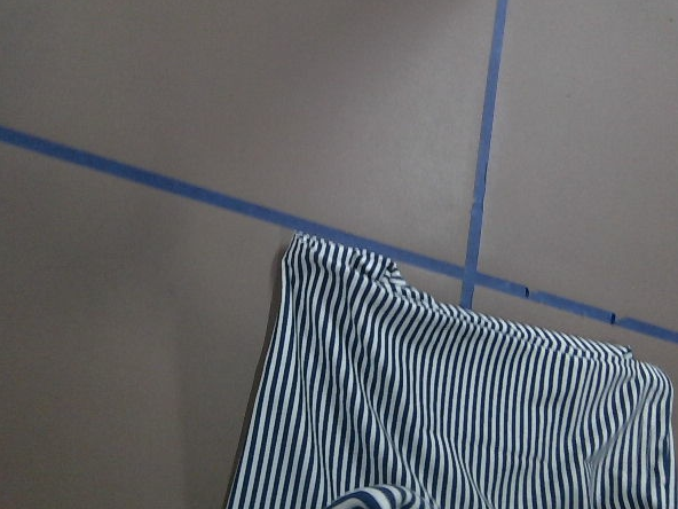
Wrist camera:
**As seen in the photo, which lies farther from the camera: the point at (546, 169) or the point at (170, 70)?**
point at (546, 169)

**does the point at (140, 49) sit further than 6in away from the lens**
Yes.

**need distance the point at (546, 169) to the point at (296, 49)
Report lengths in inches. Round it. Just the number.**
9

**Pick the farther one: the point at (49, 459) or the point at (450, 271).**
point at (450, 271)

**Estimate depth: the point at (296, 49). Report lengths in inches. Round it. Just the number.**
16

**What's the z-distance of the point at (62, 34) from the camera (inches)? Round it. Just the number.**
15

